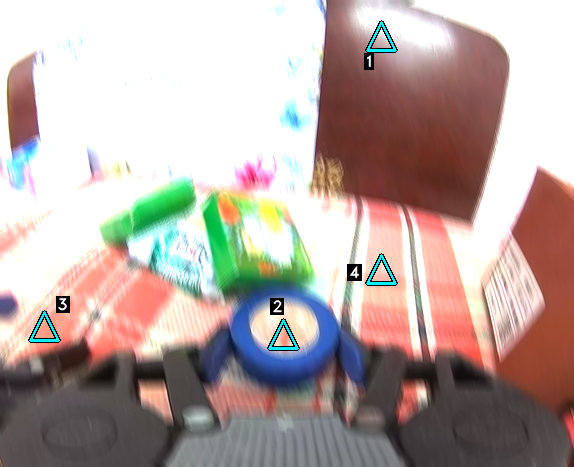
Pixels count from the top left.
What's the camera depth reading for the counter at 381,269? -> Its depth is about 21 centimeters.
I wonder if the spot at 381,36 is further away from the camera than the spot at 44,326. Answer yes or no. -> Yes
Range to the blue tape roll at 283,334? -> Its depth is about 14 centimeters.
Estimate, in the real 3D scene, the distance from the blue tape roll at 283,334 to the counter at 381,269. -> My estimate is 10 centimeters.
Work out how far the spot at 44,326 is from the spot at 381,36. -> 38 centimeters or so.
